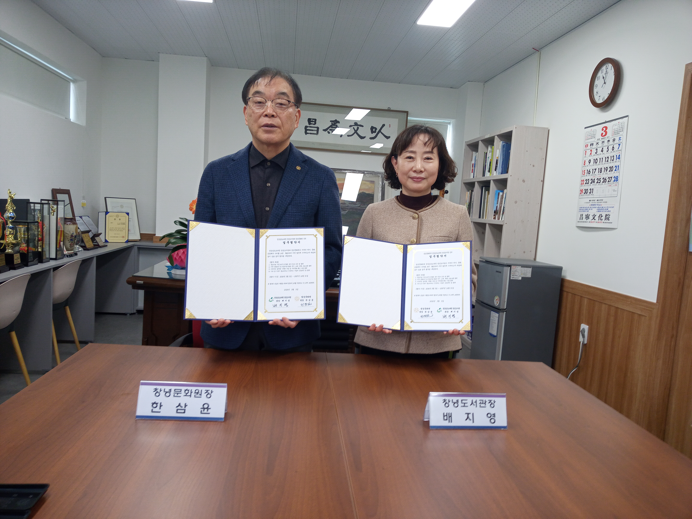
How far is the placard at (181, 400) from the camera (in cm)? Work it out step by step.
Opposite edges: (137, 399), (226, 402)
True size ≈ 20.5 cm
Size in the image = √((226 − 137)² + (402 − 399)²) = 89 px
Focal length ≈ 560 px
Distance from the camera = focal length × true size ÷ size in the image = 560 × 20.5 ÷ 89 = 129.0 cm
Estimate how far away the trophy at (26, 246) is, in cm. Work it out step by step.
Opposite edges: (25, 220), (33, 265)
True size ≈ 30.4 cm
Size in the image = √((33 − 25)² + (265 − 220)²) = 46 px
Distance from the camera = focal length × true size ÷ size in the image = 560 × 30.4 ÷ 46 = 370.1 cm
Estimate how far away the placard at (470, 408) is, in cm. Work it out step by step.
Opposite edges: (425, 410), (506, 410)
True size ≈ 20.3 cm
Size in the image = 506 − 425 = 81 px
Distance from the camera = focal length × true size ÷ size in the image = 560 × 20.3 ÷ 81 = 140.3 cm
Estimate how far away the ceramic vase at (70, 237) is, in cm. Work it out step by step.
Opposite edges: (71, 217), (71, 256)
True size ≈ 30.5 cm
Size in the image = 256 − 217 = 39 px
Distance from the camera = focal length × true size ÷ size in the image = 560 × 30.5 ÷ 39 = 437.9 cm
